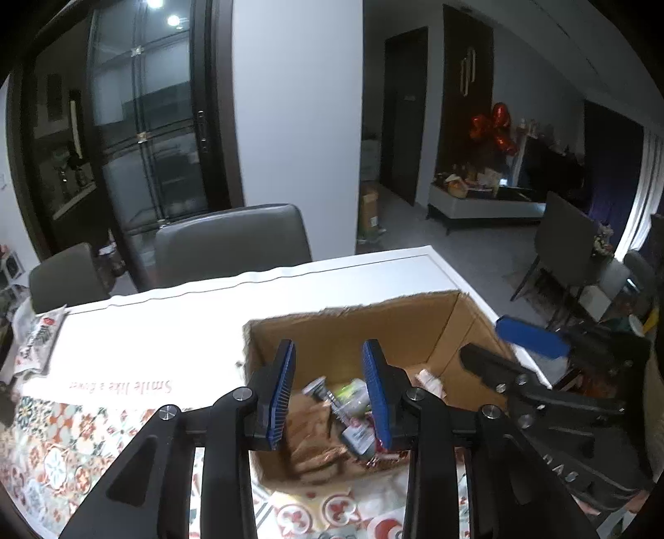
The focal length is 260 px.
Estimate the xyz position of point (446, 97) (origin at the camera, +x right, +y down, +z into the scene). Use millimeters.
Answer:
(1043, -1636, 1645)

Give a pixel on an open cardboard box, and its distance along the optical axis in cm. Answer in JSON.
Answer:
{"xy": [415, 328], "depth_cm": 27.6}

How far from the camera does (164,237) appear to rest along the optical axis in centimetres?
49.4

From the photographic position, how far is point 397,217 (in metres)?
2.425

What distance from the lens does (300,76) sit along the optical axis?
0.847 m

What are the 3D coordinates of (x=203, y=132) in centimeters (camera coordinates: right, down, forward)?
(-59.4, -71.3, 95.3)

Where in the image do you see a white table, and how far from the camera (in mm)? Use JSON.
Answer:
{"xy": [166, 324], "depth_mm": 409}

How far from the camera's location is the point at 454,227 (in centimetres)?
228.2

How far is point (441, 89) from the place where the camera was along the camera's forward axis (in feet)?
5.371

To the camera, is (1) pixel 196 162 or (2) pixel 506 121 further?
(2) pixel 506 121

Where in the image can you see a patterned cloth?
[62,448]

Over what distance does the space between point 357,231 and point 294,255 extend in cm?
100.2

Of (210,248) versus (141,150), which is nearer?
(210,248)

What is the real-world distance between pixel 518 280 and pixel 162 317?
2.220 meters

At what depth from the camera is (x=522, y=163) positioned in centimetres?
212.4

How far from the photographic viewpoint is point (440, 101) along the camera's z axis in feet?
5.644

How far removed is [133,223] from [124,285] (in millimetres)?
768

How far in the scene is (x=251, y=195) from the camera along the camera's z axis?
45.45 inches

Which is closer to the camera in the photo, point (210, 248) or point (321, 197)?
point (210, 248)

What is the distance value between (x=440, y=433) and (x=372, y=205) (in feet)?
4.663
